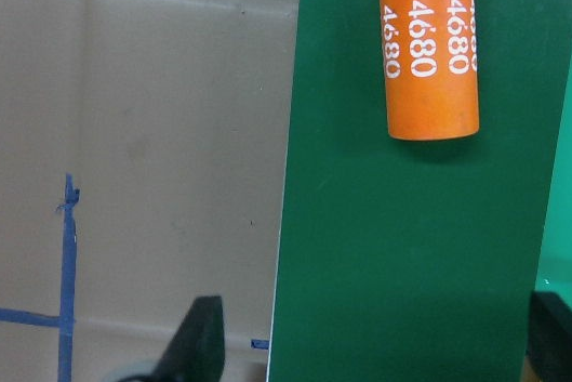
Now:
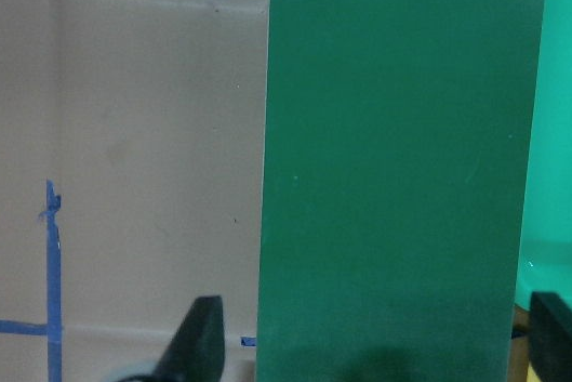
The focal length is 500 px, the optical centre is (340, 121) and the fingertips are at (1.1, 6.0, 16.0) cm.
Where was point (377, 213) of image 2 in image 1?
[397, 220]
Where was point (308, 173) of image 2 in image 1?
[330, 178]
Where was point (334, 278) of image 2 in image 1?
[350, 284]
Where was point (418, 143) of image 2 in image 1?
[442, 150]
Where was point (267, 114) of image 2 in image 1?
[292, 119]
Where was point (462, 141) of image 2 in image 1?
[486, 150]
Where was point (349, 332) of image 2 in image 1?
[361, 336]
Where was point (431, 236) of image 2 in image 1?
[450, 244]
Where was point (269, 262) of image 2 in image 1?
[287, 267]
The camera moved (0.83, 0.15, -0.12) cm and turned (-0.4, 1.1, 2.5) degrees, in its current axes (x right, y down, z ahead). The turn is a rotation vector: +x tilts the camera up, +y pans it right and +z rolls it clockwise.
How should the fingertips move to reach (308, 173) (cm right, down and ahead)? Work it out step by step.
Match in image 1: (330, 178)
Lens distortion: small
Without the rotation = (330, 178) rotated by (0.4, -1.1, -2.5) degrees = (323, 175)
Shift in x = 323 - 308 = 15 px
Pixels from centre = 323 - 340 = -17 px
Depth = (focal length * move right - pixels from centre * move ahead) / shift = (500 * 0.83 - (-17) * (-0.12)) / 15 = (415 - 2.04) / 15 = 412.96 / 15 = 27.5 cm
Right of the camera = (x - centre x) * depth / focal length = (308 - 340) * 27.5 / 500 = -1.8 cm
Down from the camera = (y - centre y) * depth / focal length = (173 - 121) * 27.5 / 500 = 2.9 cm
From the fingertips = (right, down, depth) - fingertips = (-1.8, 2.9, 27.5) - (1.1, 6.0, 16.0) = (-2.9, -3.1, 11.5) cm
Between the fingers? no
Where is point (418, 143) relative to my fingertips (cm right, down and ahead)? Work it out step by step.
Match in image 1: (442, 150)
Lens distortion: small
Without the rotation = (442, 150) rotated by (0.4, -1.1, -2.5) degrees = (433, 142)
Shift in x = 433 - 418 = 15 px
Pixels from centre = 433 - 340 = 93 px
Depth = (focal length * move right - pixels from centre * move ahead) / shift = (500 * 0.83 - 93 * (-0.12)) / 15 = (415 - (-11.16)) / 15 = 426.16 / 15 = 28.4 cm
Right of the camera = (x - centre x) * depth / focal length = (418 - 340) * 28.4 / 500 = 4.4 cm
Down from the camera = (y - centre y) * depth / focal length = (143 - 121) * 28.4 / 500 = 1.2 cm
From the fingertips = (right, down, depth) - fingertips = (4.4, 1.2, 28.4) - (1.1, 6.0, 16.0) = (3.3, -4.8, 12.4) cm
Between the fingers? no
